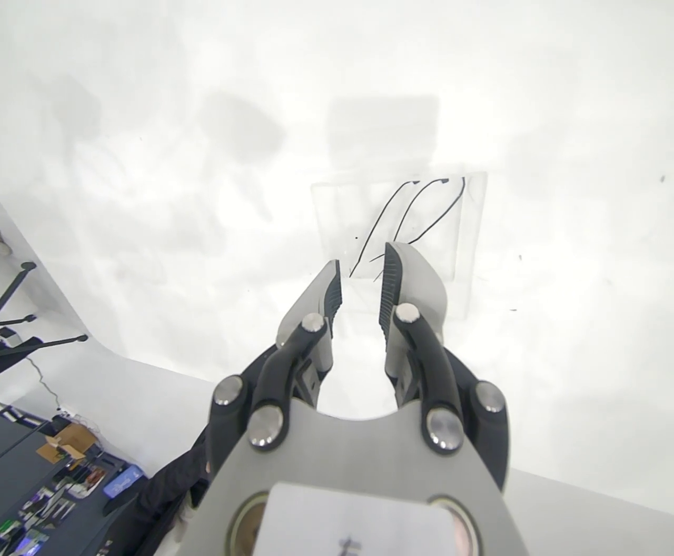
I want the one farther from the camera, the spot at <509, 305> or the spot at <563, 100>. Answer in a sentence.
The spot at <509, 305> lies farther out.

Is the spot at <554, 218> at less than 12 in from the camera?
yep

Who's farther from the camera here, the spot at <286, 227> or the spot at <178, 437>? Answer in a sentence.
I think the spot at <178, 437>.

